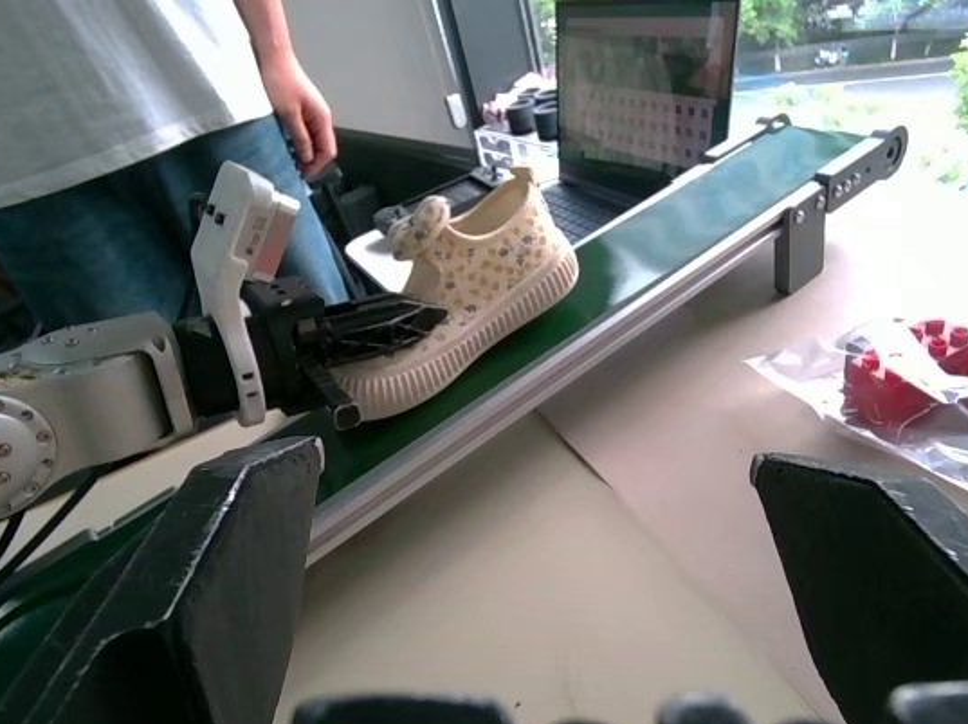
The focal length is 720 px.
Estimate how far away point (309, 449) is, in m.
0.10
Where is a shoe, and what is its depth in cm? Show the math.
Location: (471, 272)
Endpoints: (396, 219), (484, 351)
Apparent span = sqrt((484 - 396)^2 + (351 - 219)^2) = 159 px
True span: about 8.3 cm
Depth = focal length * true span / apparent span = 720 * 8.3 / 159 = 37.6 cm
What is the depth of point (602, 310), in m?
0.39
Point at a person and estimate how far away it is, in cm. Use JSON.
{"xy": [101, 107], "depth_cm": 69.5}
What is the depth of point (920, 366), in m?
0.32
